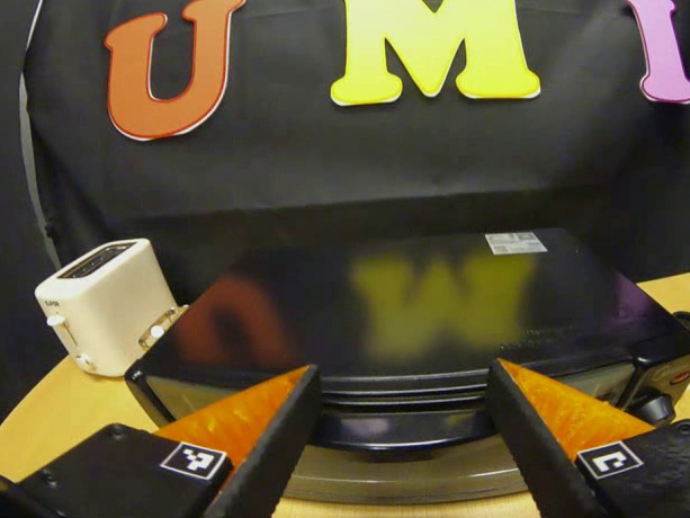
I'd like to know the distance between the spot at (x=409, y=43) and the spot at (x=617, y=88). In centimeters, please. 35.5 centimeters or so.
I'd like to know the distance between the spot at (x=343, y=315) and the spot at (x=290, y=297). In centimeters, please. 4.3 centimeters or so.
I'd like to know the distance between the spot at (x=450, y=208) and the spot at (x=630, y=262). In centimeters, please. 38.1 centimeters or so.
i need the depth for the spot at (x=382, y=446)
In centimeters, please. Roughly 12.4 centimeters from the viewpoint.
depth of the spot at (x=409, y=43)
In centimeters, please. Roughly 43.6 centimeters from the viewpoint.
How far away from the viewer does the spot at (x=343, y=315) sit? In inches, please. It's about 7.7 inches away.
